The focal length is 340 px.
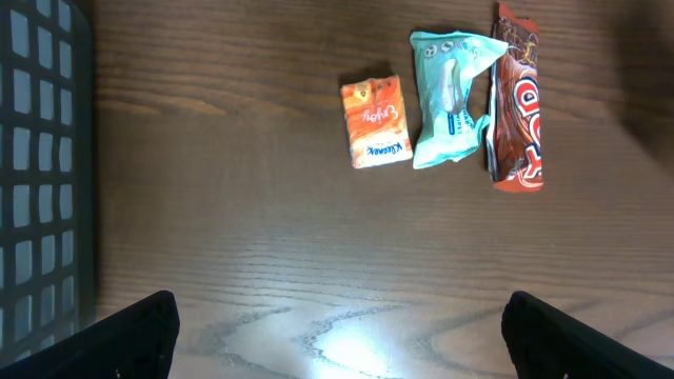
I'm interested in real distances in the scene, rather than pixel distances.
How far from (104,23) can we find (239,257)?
249 mm

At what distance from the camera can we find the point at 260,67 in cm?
31.8

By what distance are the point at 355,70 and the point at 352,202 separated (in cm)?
12.5

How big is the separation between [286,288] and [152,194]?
0.505ft

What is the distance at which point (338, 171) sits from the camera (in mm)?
324

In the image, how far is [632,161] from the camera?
338mm

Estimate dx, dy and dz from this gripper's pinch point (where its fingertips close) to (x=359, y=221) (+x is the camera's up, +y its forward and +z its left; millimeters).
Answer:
(4, 231, -19)

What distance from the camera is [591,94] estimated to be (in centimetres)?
33.4

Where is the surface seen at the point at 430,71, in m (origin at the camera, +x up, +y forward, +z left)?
(0.103, 0.294, -0.077)

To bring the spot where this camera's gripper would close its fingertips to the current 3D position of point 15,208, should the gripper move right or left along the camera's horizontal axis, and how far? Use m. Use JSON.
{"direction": "left", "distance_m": 0.201}

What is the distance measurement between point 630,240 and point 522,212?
116 mm

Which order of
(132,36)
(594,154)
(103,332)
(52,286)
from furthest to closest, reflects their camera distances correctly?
(594,154)
(132,36)
(52,286)
(103,332)

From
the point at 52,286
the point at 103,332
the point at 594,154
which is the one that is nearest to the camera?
the point at 103,332

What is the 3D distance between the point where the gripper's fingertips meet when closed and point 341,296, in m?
0.242

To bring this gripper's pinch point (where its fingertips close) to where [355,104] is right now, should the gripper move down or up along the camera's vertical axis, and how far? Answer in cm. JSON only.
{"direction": "up", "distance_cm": 10.8}

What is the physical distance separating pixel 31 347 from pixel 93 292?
0.085 m

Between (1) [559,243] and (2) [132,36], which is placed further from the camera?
(1) [559,243]

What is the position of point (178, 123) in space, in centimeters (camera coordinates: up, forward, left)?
(6.2, 31.6, 15.0)

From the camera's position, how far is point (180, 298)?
1.051ft

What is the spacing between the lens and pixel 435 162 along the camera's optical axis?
30.7 cm

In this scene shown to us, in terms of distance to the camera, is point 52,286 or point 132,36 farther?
point 132,36

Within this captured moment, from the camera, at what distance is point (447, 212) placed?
0.330 m

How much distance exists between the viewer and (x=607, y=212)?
33.8 centimetres

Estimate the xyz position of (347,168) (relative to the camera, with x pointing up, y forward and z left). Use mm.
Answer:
(20, 325, -6)

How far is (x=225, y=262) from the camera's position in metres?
0.322

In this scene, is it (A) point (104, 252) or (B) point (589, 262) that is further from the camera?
(B) point (589, 262)

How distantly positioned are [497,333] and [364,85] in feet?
0.889
